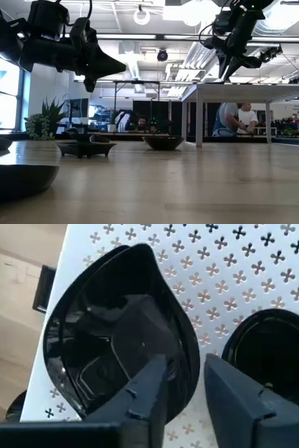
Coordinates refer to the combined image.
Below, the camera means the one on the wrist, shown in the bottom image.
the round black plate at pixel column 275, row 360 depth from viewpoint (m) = 0.134
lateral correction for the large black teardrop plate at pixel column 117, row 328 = left
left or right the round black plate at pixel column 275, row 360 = right
